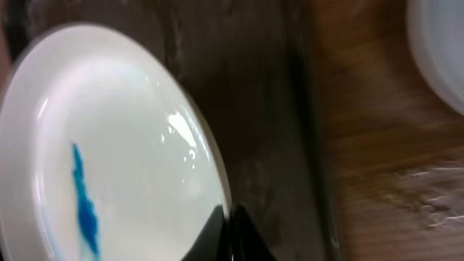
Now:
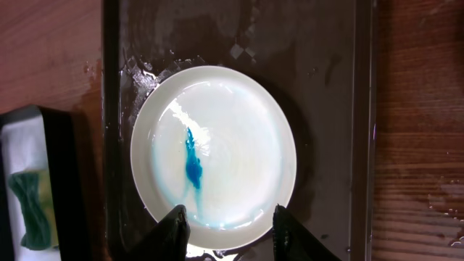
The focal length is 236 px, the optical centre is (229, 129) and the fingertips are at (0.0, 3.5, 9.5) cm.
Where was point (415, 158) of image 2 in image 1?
[366, 161]
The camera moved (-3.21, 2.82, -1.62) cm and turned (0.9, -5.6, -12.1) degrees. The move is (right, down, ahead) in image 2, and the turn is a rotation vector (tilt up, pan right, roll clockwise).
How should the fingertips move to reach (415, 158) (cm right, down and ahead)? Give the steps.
Match in image 1: (366, 161)
Lens distortion: small
With the camera's turn undone = (366, 161) rotated by (-0.9, 5.6, 12.1) degrees = (388, 199)
Shift in y = 199 − 158 = 41 px
Pixels from centre = 199 − 129 = 70 px
Depth = (focal length × move down − pixels from centre × move ahead) ÷ shift = (236 × 2.82 − 70 × (-1.62)) ÷ 41 = (665.52 − (-113.4)) ÷ 41 = 778.92 ÷ 41 = 19.0 cm
Right of the camera = (x − centre x) × depth ÷ focal length = (415 − 229) × 19.0 ÷ 236 = 15.0 cm
Down from the camera = (y − centre y) × depth ÷ focal length = (158 − 129) × 19.0 ÷ 236 = 2.3 cm
Offset = (right, down, depth) − fingertips = (15.0, 2.3, 19.0) − (0.0, 3.5, 9.5) = (15.0, -1.2, 9.5) cm
Between the fingers? no
